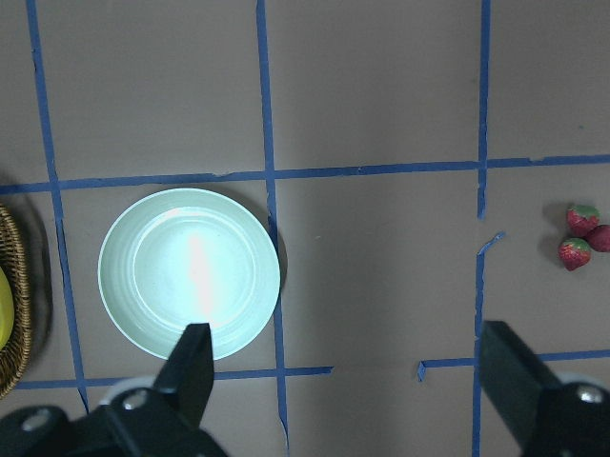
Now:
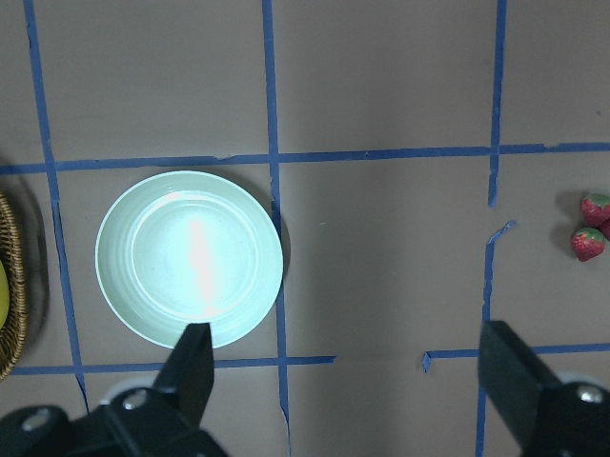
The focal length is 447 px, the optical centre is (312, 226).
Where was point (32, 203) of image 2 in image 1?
[37, 221]
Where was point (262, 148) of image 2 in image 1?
[258, 164]
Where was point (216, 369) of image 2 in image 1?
[216, 380]
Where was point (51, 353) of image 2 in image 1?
[55, 367]
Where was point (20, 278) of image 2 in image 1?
[25, 294]
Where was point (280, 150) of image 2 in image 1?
[276, 167]
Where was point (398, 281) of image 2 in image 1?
[392, 292]
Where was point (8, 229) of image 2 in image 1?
[13, 247]
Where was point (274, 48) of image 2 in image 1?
[270, 70]
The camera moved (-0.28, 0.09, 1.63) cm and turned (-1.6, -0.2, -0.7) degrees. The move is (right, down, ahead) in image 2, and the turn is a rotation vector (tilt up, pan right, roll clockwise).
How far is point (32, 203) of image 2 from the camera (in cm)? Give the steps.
In image 1: (37, 221)
Lens distortion: small
Without the rotation = (37, 221) rotated by (1.6, 0.2, 0.7) degrees = (39, 205)
Disparity in x = 39 - 32 = 7 px, too small to triangulate
Depth: about 46.9 cm
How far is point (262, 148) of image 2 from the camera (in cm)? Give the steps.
In image 1: (258, 164)
Lens distortion: small
Without the rotation = (258, 164) rotated by (1.6, 0.2, 0.7) degrees = (260, 151)
Disparity in y = 151 - 148 = 3 px, too small to triangulate
Depth: about 46.4 cm
